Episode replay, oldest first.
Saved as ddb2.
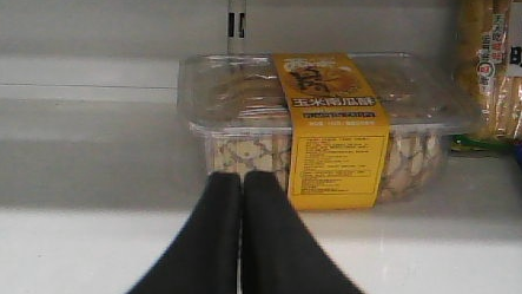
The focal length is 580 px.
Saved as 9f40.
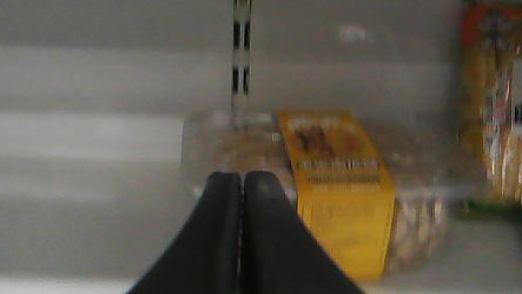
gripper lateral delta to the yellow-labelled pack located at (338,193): Right by 7.1 cm.
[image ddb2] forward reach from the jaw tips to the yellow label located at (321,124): 28.7 cm.
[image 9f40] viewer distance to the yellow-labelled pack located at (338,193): 42.4 cm.
